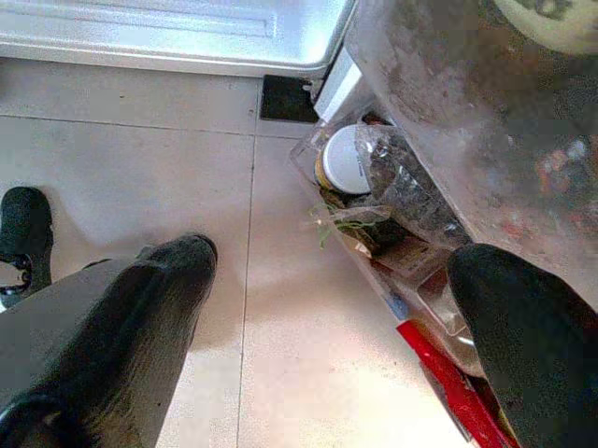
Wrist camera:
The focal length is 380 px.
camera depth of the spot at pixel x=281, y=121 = 62.3 cm
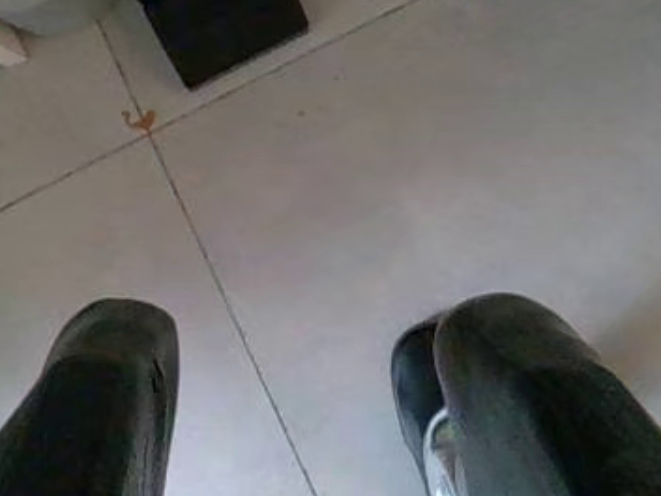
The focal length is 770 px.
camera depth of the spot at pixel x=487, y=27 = 62.4 cm
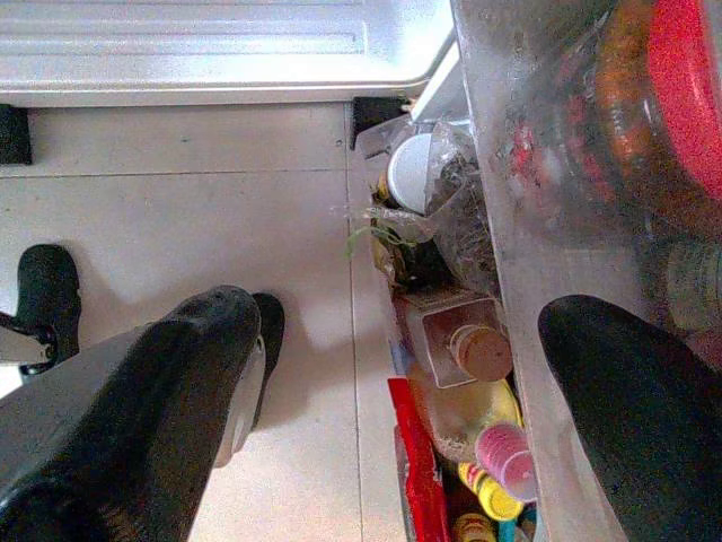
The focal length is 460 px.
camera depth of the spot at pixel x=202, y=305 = 8.6 cm
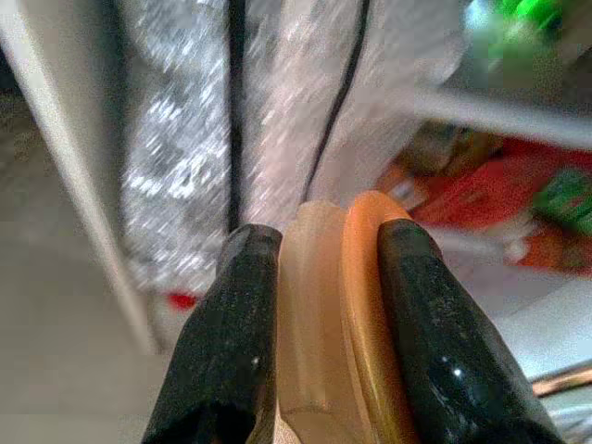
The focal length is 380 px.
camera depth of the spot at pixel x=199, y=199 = 28.7 cm
